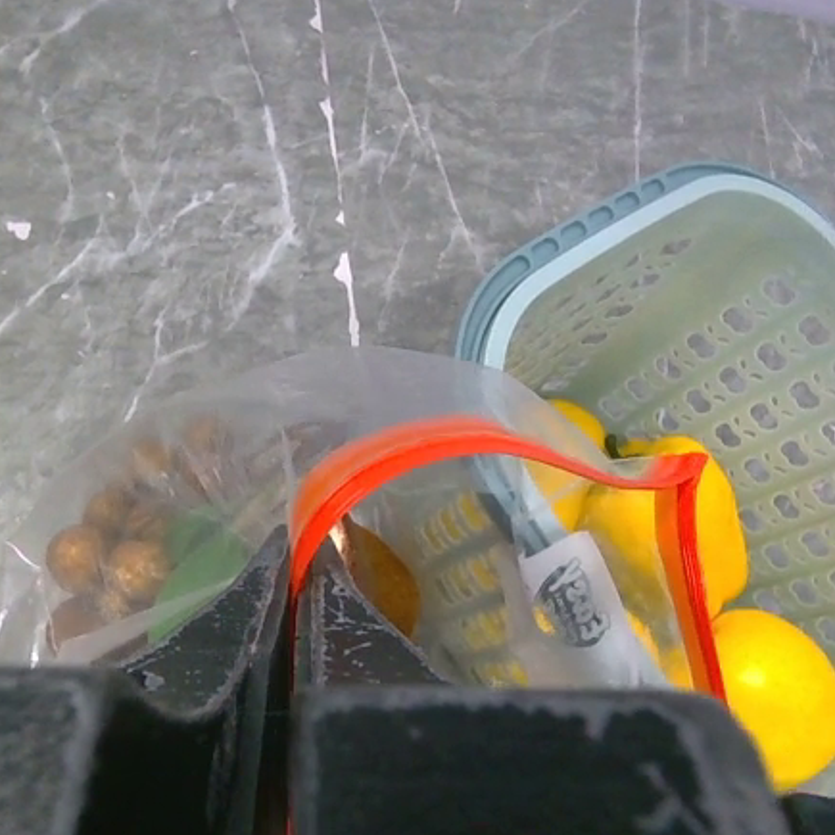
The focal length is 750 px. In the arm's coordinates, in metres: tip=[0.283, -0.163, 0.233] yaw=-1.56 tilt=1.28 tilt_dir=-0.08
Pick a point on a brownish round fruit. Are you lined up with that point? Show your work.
Brownish round fruit: pixel (73, 553)
Where the gripper would land if lowered vertically: (215, 675)
Gap right in the image: about -0.068 m
Gap up in the image: about 0.046 m
Image right, in the arm's axes = (cos(yaw), sin(yaw)) = (cos(-1.56), sin(-1.56)) = (0.011, -1.000)
Image up, in the arm's axes = (-sin(yaw), cos(yaw)) = (1.000, 0.011)
Move = gap right * image right + gap up * image up = -0.068 * (0.011, -1.000) + 0.046 * (1.000, 0.011) = (0.045, 0.069) m
Target = tip + move = (0.283, -0.163) + (0.045, 0.069) = (0.328, -0.094) m
Distance to move = sqrt(0.045^2 + 0.069^2) = 0.082 m
Lined up (within 0.02 m)? 0.082 >= 0.02, so no
